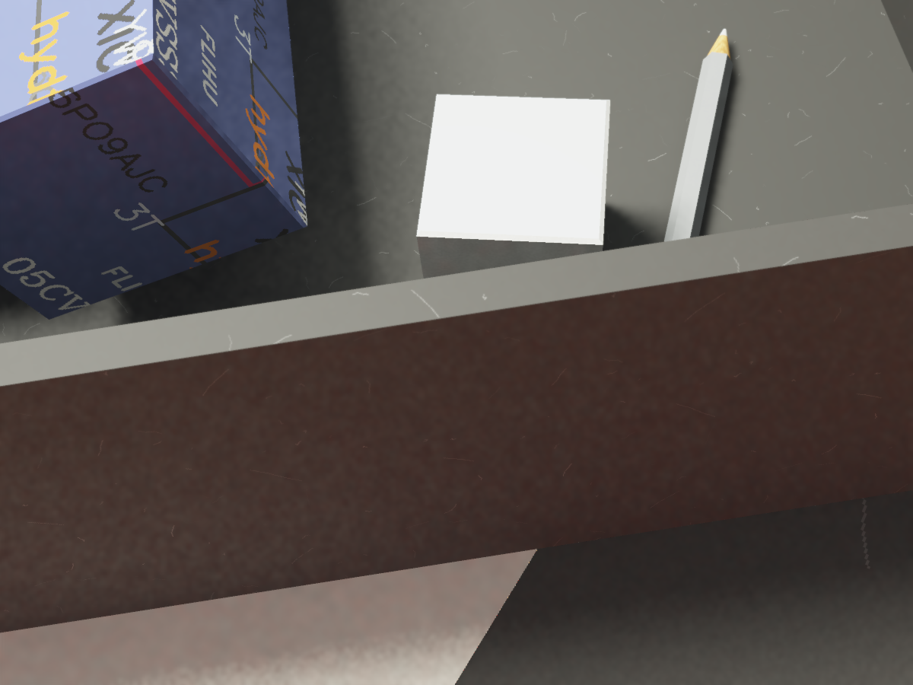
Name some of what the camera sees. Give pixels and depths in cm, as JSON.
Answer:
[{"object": "block", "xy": [512, 182], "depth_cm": 31.5}]

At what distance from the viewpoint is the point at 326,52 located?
40.5 cm

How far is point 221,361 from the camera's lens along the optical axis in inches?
8.48

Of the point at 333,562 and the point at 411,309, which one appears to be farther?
the point at 333,562

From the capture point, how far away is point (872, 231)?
0.709 ft

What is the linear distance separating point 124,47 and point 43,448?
86 mm

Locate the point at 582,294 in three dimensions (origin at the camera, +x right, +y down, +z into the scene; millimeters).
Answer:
(22, -8, 214)

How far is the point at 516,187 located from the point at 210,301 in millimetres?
102

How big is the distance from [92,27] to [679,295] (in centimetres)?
14.0

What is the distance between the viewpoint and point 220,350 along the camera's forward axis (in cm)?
21.3

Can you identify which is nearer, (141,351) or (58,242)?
(141,351)

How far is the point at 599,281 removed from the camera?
215 mm

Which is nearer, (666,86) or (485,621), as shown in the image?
(485,621)

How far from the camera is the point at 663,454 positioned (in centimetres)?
27.6

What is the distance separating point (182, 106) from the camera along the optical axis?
0.266 m

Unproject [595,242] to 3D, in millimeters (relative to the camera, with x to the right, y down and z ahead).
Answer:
(34, -25, 304)

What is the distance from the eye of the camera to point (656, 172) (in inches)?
14.61
